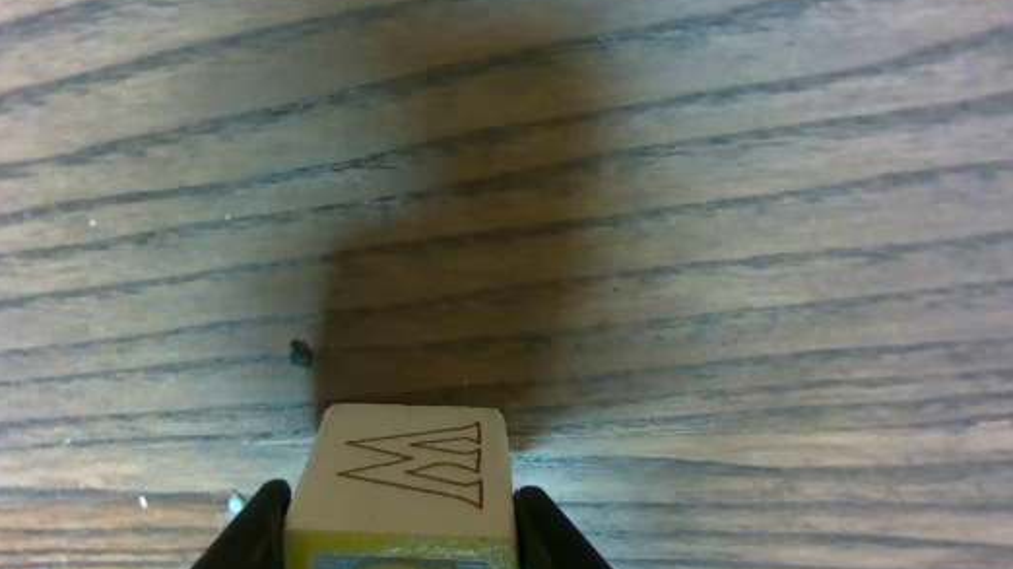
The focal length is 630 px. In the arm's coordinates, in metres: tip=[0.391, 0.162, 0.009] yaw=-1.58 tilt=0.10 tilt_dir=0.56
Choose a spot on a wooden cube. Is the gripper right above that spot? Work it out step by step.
Wooden cube: pixel (398, 525)
Where the gripper would land: (420, 518)
Offset right in the image ≈ -0.002 m
Offset up in the image ≈ 0.012 m
Image right, in the arm's axes = (cos(yaw), sin(yaw)) = (cos(-1.58), sin(-1.58)) = (-0.009, -1.000)
Image up, in the arm's axes = (-sin(yaw), cos(yaw)) = (1.000, -0.009)
Move = offset right * image right + offset up * image up = -0.002 * (-0.009, -1.000) + 0.012 * (1.000, -0.009) = (0.012, 0.002) m
New position = tip + move = (0.391, 0.162) + (0.012, 0.002) = (0.403, 0.164) m
Length of the move = sqrt(0.012^2 + 0.002^2) = 0.012 m
Lined up (within 0.02 m)? 0.012 < 0.02, so yes
